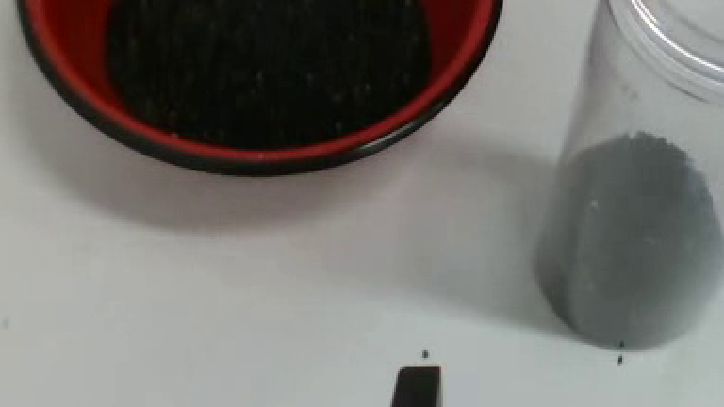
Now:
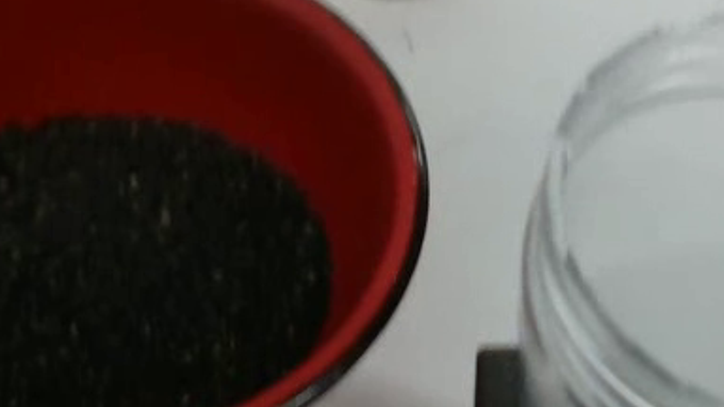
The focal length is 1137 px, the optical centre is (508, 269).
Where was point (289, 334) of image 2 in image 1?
[406, 80]
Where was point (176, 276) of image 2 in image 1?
[322, 39]
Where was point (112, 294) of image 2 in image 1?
[280, 53]
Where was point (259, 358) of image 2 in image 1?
[387, 98]
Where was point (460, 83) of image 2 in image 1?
out of view
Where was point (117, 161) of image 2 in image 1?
out of view
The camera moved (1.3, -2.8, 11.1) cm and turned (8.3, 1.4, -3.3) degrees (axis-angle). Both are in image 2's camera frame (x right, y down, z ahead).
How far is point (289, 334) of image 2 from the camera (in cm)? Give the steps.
Match in image 1: (406, 80)
Lens distortion: small
With the camera's turn undone = (406, 80) rotated by (-8.3, -1.4, 3.3) degrees = (386, 240)
Parallax in x = 386 - 289 = 97 px
Pixels from centre = 386 - 508 = -122 px
Depth = (focal length × move right - pixels from centre × move ahead) / parallax = (1137 × 1.3 - (-122) × 11.1) / 97 = (1478.1 - (-1354.2)) / 97 = 2832.3 / 97 = 29.2 cm
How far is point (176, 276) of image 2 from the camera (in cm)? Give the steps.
Match in image 1: (322, 39)
Lens distortion: small
With the camera's turn undone = (322, 39) rotated by (-8.3, -1.4, 3.3) degrees = (306, 195)
Parallax in x = 306 - 176 = 130 px
Pixels from centre = 306 - 508 = -202 px
Depth = (focal length × move right - pixels from centre × move ahead) / parallax = (1137 × 1.3 - (-202) × 11.1) / 130 = (1478.1 - (-2242.2)) / 130 = 3720.3 / 130 = 28.6 cm
